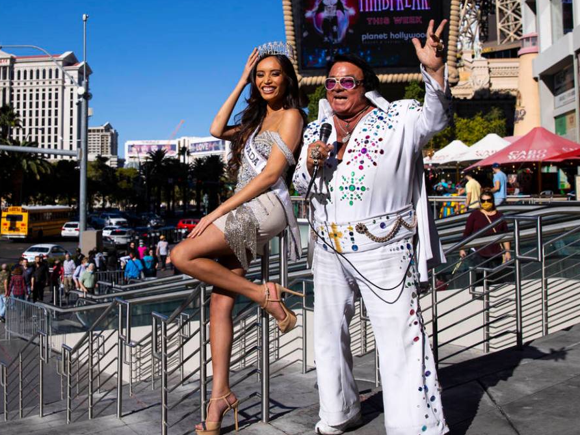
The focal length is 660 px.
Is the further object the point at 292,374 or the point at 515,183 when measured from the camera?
the point at 515,183

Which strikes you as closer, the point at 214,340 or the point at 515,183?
the point at 214,340

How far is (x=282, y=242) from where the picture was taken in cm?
378

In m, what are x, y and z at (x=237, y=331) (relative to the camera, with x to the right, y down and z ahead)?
(-0.36, 0.78, 4.49)

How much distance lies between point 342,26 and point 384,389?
38.4 meters

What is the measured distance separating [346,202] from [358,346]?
5912mm

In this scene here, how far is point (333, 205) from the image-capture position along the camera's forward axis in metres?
3.27

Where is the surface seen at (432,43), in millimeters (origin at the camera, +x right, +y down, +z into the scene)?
(623, -764, 2907)

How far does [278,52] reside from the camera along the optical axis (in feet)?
12.2

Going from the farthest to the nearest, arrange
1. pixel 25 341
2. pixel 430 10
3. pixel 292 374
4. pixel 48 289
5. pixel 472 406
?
pixel 430 10, pixel 48 289, pixel 25 341, pixel 292 374, pixel 472 406

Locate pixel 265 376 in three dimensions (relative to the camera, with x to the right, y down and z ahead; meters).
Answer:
(-0.14, 0.93, 3.85)

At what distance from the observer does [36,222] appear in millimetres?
44746

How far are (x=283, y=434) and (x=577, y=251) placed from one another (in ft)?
15.1

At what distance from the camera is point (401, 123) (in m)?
3.13

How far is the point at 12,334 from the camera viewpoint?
16.8 meters

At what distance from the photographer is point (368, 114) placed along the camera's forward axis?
128 inches

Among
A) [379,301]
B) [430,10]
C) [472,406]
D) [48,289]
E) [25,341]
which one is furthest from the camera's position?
[430,10]

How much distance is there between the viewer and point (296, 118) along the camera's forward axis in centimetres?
358

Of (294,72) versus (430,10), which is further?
(430,10)

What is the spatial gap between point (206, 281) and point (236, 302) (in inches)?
46.1

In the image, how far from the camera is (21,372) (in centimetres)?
869

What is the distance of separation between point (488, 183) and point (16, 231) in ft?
116

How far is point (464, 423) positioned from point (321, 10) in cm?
3778
